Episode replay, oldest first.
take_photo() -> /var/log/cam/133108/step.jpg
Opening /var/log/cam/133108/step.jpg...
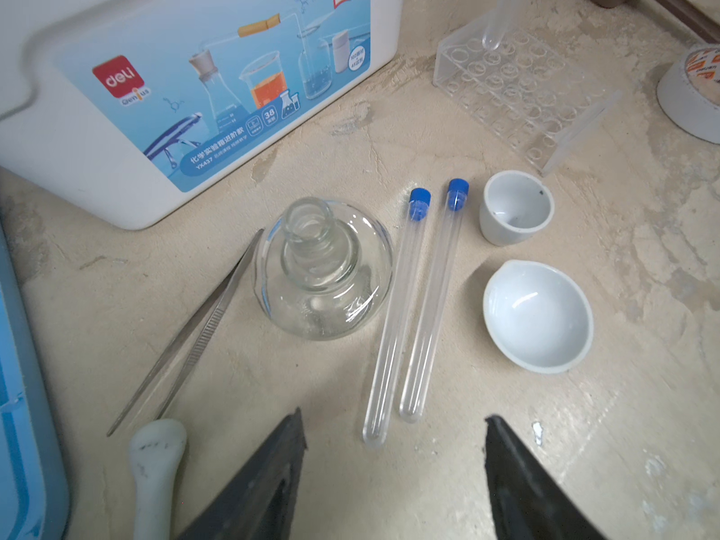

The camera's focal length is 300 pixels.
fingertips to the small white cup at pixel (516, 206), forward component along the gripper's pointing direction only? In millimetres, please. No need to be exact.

Around 150 millimetres

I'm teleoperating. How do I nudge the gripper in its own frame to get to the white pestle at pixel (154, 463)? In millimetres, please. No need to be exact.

Left 119 millimetres / down 67 millimetres / forward 34 millimetres

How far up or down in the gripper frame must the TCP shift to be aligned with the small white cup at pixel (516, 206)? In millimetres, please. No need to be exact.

Up 23 millimetres

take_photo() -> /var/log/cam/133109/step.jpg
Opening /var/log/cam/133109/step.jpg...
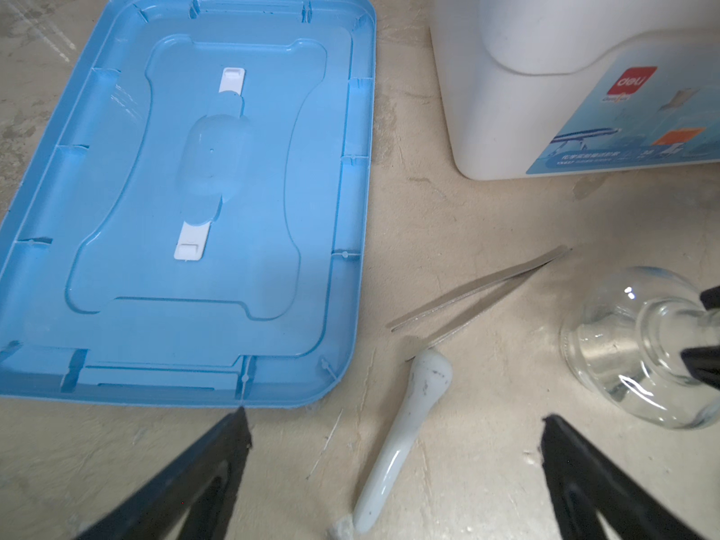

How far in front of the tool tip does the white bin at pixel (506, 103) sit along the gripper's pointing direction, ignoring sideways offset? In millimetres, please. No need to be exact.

Around 113 millimetres

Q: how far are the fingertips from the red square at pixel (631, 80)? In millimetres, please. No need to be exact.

Around 185 millimetres

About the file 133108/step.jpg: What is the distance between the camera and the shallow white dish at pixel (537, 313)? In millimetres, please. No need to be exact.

Around 195 millimetres

